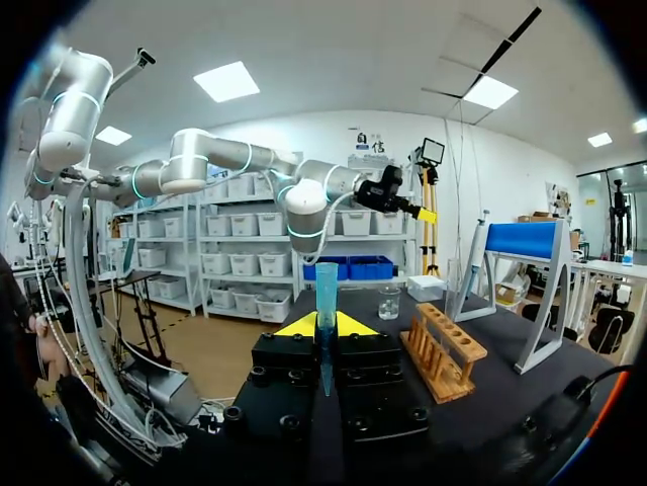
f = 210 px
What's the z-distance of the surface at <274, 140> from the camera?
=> 8.4 feet.
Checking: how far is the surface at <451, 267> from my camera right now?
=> 1.0 feet.
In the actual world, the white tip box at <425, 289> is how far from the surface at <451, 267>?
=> 1.3 feet.
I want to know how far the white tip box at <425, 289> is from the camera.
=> 2.2 feet.
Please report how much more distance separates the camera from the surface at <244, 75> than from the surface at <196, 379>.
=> 1.9 feet.
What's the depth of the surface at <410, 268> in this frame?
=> 7.5 feet.
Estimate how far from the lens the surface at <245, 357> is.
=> 4.7 feet.
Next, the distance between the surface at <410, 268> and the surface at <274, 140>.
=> 7.7 feet.
